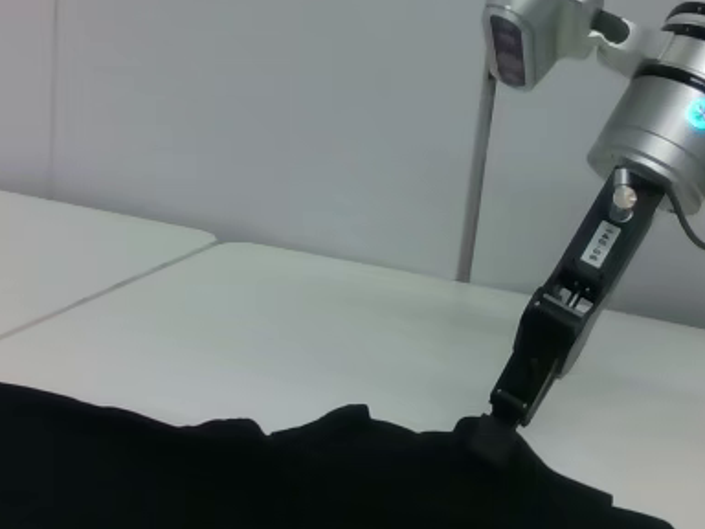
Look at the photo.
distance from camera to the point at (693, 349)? Approx. 0.754m
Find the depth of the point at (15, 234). Approx. 0.848m
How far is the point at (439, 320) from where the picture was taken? Approx. 0.757m
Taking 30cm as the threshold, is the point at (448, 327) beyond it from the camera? Yes
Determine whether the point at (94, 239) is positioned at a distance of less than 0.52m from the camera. No
